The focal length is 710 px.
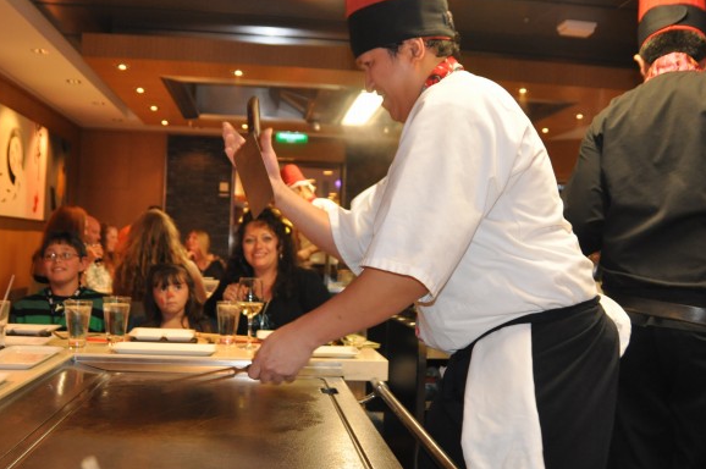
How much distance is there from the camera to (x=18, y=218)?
662 centimetres

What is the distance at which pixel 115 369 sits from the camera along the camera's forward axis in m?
1.59

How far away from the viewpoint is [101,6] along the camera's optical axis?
488 cm

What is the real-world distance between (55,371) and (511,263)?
964mm

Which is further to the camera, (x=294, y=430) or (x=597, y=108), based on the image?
(x=597, y=108)

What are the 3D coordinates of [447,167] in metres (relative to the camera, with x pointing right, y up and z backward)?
(0.14, 0.10, -1.08)

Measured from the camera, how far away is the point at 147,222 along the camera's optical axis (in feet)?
11.6

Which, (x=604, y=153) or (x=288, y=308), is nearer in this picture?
(x=604, y=153)

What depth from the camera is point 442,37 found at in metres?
1.33

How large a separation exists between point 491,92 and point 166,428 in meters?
0.74

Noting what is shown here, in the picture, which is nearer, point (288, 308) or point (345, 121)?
point (288, 308)

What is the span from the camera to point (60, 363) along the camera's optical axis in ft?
5.03

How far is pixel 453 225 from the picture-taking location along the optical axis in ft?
3.49

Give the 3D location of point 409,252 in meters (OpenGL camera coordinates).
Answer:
(0.09, -0.03, -1.06)

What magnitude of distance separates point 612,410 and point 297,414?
0.59 m

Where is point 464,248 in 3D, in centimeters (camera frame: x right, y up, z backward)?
(17, -2, -109)

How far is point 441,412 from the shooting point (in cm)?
137

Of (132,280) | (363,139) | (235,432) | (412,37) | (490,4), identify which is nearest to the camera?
(235,432)

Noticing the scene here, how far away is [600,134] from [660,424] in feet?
2.61

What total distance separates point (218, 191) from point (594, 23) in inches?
210

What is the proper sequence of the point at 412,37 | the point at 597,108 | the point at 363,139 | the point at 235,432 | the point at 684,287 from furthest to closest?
the point at 363,139
the point at 597,108
the point at 684,287
the point at 412,37
the point at 235,432

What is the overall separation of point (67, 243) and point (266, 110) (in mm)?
3926

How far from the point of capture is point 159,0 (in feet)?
15.8
